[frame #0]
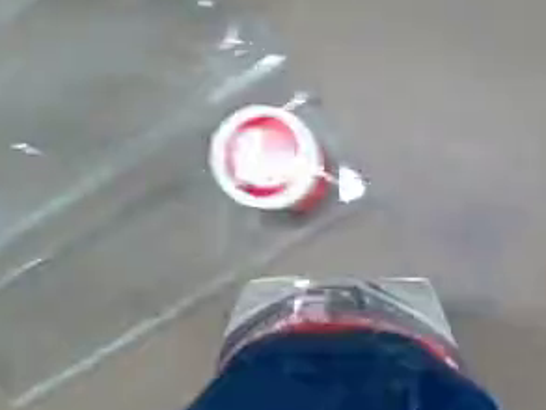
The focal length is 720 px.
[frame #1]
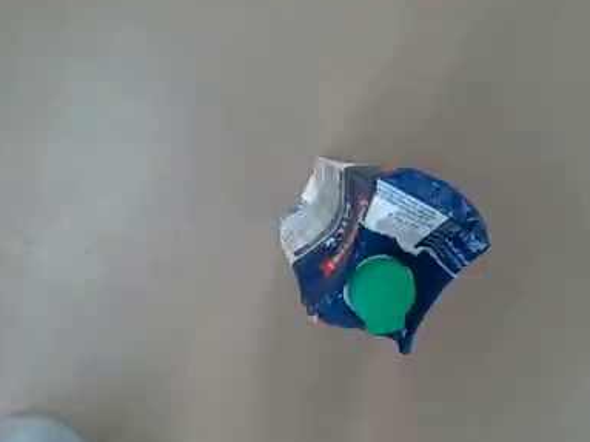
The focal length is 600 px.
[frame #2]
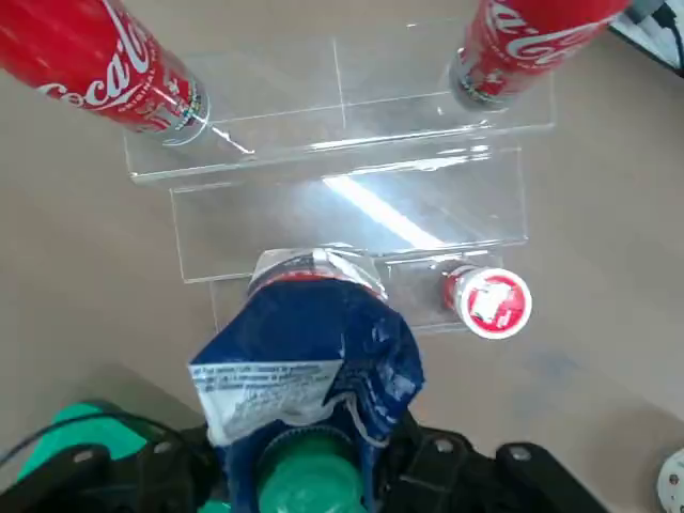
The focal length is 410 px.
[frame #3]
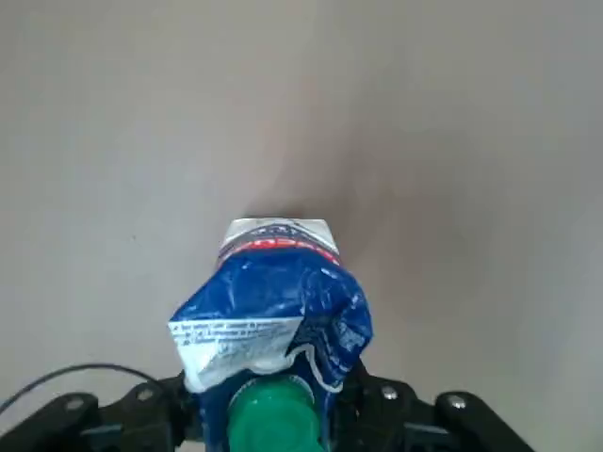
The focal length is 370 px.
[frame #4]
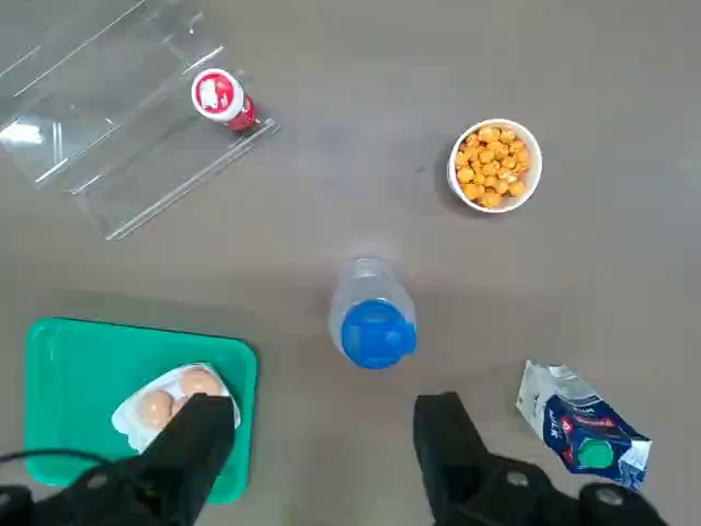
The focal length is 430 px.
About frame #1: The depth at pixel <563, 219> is forty-eight centimetres.
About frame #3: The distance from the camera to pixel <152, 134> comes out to twenty-nine centimetres.
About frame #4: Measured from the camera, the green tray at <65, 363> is sixty-three centimetres away.
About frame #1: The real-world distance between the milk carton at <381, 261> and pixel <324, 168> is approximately seventeen centimetres.
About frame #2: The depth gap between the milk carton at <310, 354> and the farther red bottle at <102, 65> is seven centimetres.
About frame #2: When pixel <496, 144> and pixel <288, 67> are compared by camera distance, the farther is pixel <496, 144>.
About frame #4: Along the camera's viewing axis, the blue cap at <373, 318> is thirty-eight centimetres out.
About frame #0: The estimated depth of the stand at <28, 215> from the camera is fifty-four centimetres.
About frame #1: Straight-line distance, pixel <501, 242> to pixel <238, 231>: twenty-one centimetres.
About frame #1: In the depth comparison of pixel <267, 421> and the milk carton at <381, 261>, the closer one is the milk carton at <381, 261>.
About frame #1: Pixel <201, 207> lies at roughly forty-five centimetres from the camera.
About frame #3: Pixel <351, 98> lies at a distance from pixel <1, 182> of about twenty-nine centimetres.
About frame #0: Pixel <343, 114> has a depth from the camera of fifty-one centimetres.
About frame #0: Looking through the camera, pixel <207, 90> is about fifty-two centimetres away.
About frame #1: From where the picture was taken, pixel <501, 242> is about forty-eight centimetres away.
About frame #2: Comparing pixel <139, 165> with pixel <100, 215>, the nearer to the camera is pixel <139, 165>.
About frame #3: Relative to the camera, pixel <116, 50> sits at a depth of twenty-eight centimetres.
